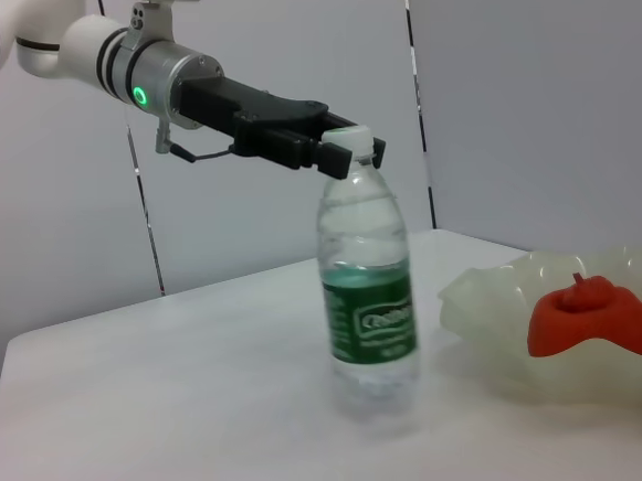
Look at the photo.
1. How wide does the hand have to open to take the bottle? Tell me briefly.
Just about 60 millimeters.
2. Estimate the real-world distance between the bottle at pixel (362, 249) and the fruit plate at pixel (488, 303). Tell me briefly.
Looks like 183 millimeters.
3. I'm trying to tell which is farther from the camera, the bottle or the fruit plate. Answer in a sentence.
That would be the fruit plate.
